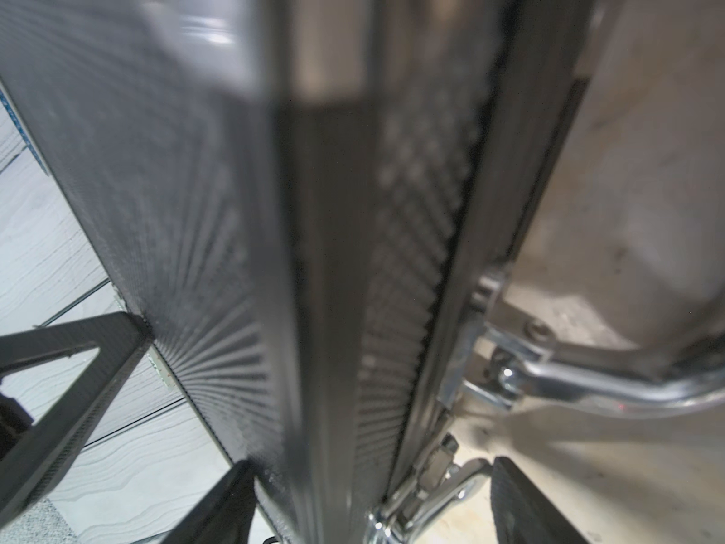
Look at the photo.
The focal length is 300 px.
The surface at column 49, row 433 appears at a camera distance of 113 mm.
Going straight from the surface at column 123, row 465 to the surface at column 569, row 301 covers 585 mm.
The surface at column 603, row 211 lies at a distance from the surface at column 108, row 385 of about 172 mm.
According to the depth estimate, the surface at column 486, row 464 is 98 mm from the camera.
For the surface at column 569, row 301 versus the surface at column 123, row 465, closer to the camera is the surface at column 569, row 301.
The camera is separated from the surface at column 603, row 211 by 55 mm.
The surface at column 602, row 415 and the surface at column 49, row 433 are 178 mm apart.
